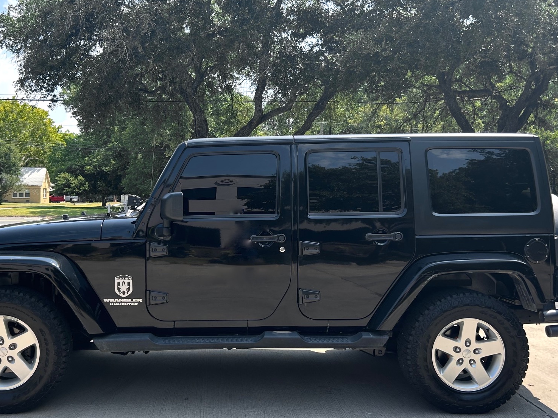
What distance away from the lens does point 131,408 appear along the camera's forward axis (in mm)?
4128

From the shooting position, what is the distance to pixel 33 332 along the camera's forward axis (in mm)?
3934

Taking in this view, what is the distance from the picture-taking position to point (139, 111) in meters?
21.6

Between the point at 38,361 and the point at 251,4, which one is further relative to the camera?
the point at 251,4

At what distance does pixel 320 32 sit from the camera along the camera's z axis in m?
19.4

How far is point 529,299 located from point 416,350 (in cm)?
92

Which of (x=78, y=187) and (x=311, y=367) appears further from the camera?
(x=78, y=187)

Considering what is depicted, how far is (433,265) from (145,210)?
2.11 meters

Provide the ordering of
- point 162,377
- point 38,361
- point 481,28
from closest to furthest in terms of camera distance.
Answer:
point 38,361, point 162,377, point 481,28

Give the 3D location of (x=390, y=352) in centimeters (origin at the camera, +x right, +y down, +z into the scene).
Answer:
(95, 123, 494)

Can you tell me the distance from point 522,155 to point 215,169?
2304mm

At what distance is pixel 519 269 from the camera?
4.25 m

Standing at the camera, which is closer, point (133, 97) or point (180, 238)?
point (180, 238)

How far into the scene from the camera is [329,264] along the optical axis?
4206mm

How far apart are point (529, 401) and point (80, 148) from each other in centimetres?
5958

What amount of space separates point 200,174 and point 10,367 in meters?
1.92

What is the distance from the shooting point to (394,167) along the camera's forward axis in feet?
14.3

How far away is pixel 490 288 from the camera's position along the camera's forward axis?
4.56 meters

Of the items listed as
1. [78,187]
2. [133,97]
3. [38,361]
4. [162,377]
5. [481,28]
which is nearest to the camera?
[38,361]

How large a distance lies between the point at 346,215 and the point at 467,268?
936mm

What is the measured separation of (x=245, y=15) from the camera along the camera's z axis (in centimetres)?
1810

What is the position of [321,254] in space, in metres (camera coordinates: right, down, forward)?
(0.31, 0.33, 4.20)

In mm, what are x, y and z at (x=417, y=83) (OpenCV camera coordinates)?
(5171, -4675, 22079)
